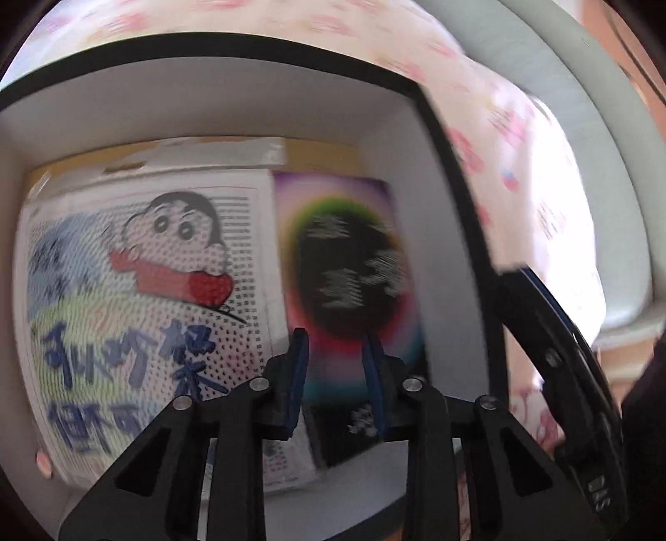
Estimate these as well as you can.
Find the cartoon boy drawing and give the pixel. Answer "unknown" if you can't see it.
(141,287)

For this image, is the spot at (347,155) less than 11 centimeters away from the camera?
no

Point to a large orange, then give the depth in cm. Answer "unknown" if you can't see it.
unknown

